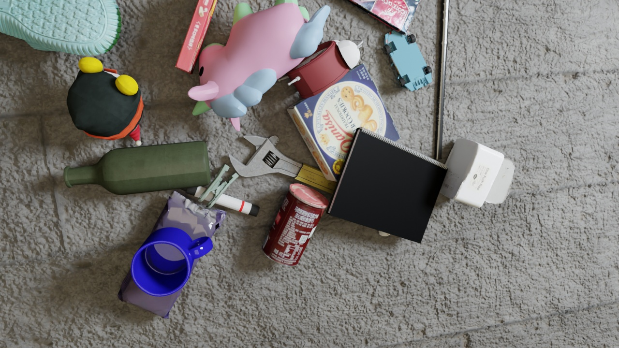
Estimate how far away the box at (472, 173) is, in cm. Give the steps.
Opposite edges: (444, 163), (510, 186)
True size parallel to the image plane ≈ 12.4 cm
Apparent size = √((510 − 444)² + (186 − 163)²) = 70 px
Focal length ≈ 440 px
Depth = focal length × true size / apparent size = 440 × 12.4 / 70 = 77.9 cm
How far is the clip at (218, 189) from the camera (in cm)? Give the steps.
Opposite edges: (229, 167), (199, 202)
True size parallel to the image plane ≈ 7.5 cm
Apparent size = √((229 − 199)² + (202 − 167)²) = 46 px
Depth = focal length × true size / apparent size = 440 × 7.5 / 46 = 71.7 cm
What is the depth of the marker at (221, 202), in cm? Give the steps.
Opposite edges: (188, 188), (258, 212)
True size parallel to the image plane ≈ 12.3 cm
Apparent size = √((258 − 188)² + (212 − 188)²) = 74 px
Depth = focal length × true size / apparent size = 440 × 12.3 / 74 = 73.1 cm
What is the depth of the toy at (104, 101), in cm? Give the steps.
Opposite edges: (97, 58), (97, 138)
True size parallel to the image plane ≈ 11.6 cm
Apparent size = 138 − 58 = 80 px
Depth = focal length × true size / apparent size = 440 × 11.6 / 80 = 63.8 cm
